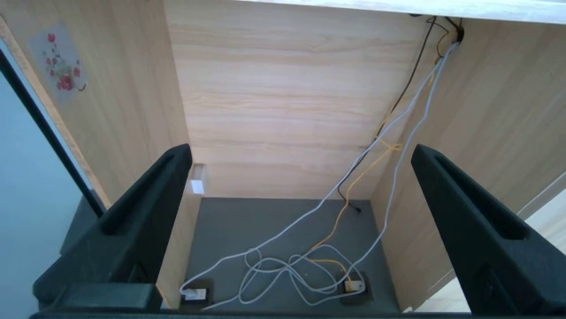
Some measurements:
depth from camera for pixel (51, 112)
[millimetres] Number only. 364
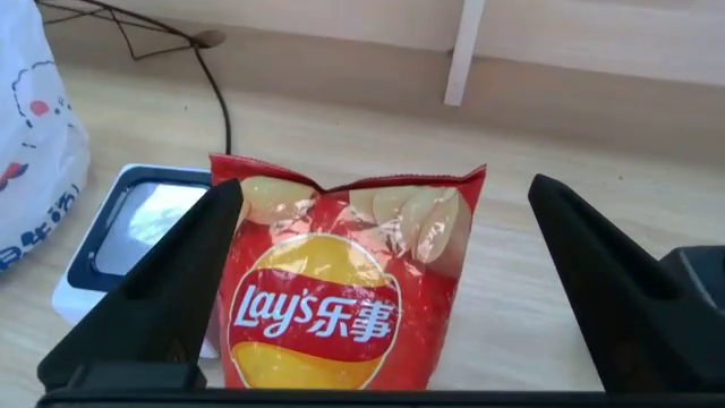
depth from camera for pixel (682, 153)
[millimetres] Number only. 358
